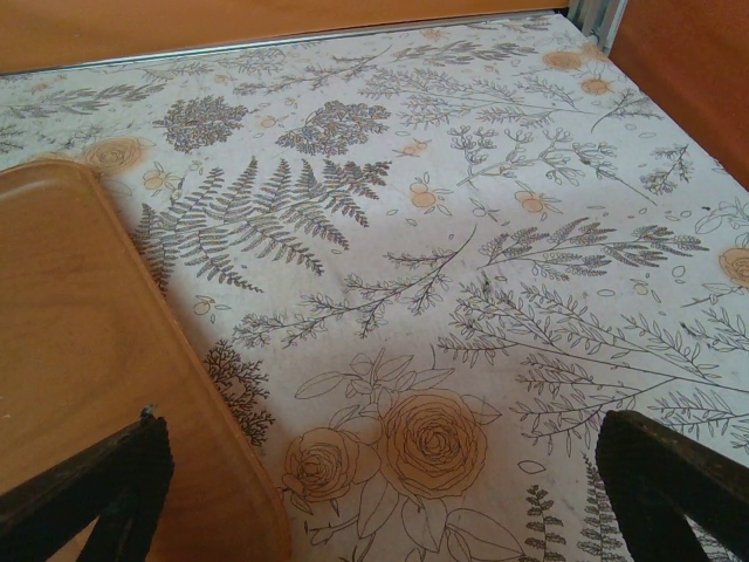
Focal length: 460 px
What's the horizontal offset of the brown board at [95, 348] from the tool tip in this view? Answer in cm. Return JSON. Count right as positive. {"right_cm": -12.0}
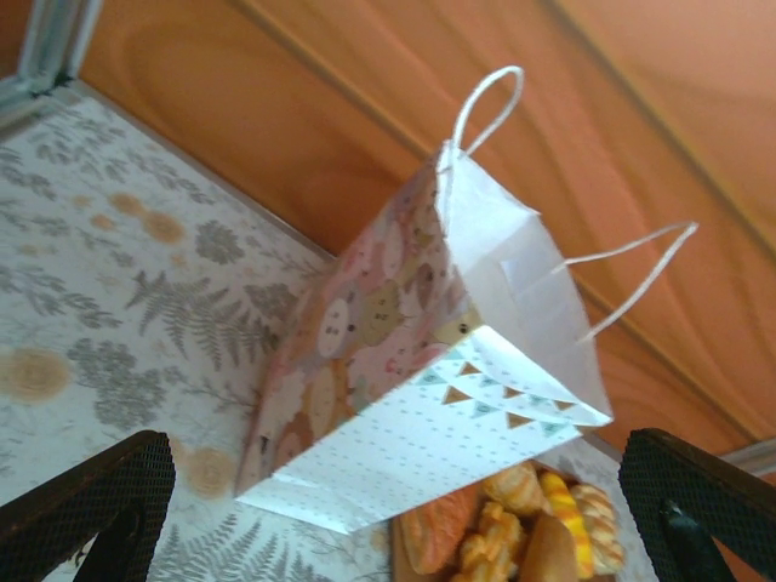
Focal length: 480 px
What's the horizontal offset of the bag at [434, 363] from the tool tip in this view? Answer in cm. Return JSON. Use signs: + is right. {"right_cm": 2.2}
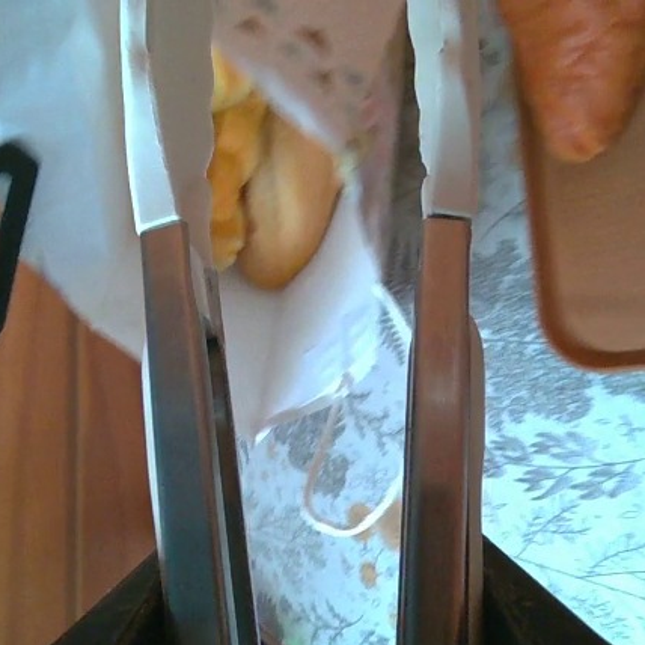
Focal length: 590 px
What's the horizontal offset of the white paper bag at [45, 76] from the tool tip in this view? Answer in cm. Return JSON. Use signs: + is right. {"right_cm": -11.3}
